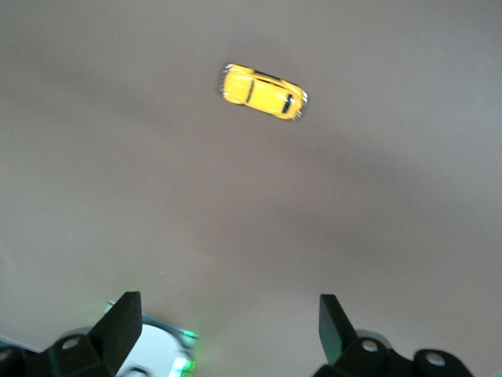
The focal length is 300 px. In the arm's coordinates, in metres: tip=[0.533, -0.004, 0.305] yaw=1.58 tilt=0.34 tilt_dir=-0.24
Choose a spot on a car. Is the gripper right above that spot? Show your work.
Car: pixel (262, 90)
Where the gripper would land: (260, 140)
Offset right in the picture ≈ 0.004 m
Offset up in the picture ≈ 0.074 m
Picture right, in the arm's axes = (cos(yaw), sin(yaw)) = (cos(1.58), sin(1.58)) = (-0.009, 1.000)
Picture up, in the arm's axes = (-sin(yaw), cos(yaw)) = (-1.000, -0.009)
Move = offset right × picture right + offset up × picture up = 0.004 × (-0.009, 1.000) + 0.074 × (-1.000, -0.009) = (-0.074, 0.003) m
Goal = tip + move = (0.533, -0.004) + (-0.074, 0.003) = (0.459, -0.001) m
Distance to move = √((-0.074)² + 0.003²) = 0.074 m
Lined up (within 0.02 m)? 0.074 ≥ 0.02, so no
